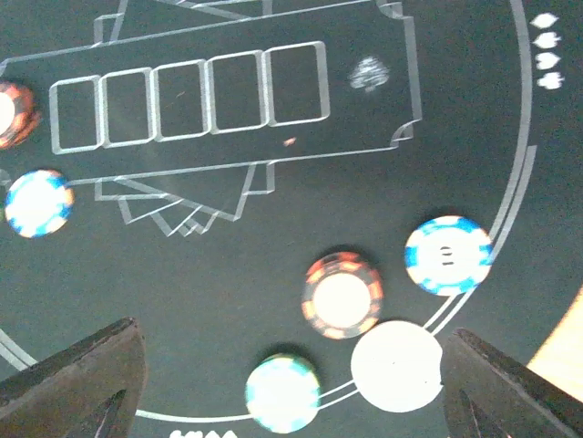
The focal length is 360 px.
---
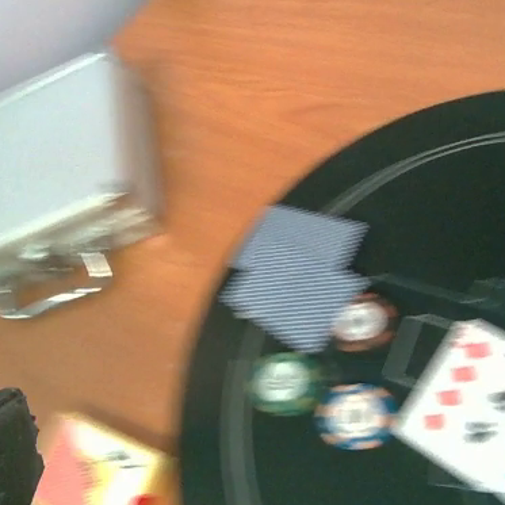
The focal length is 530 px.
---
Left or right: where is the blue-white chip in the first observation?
right
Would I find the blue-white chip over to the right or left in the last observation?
right
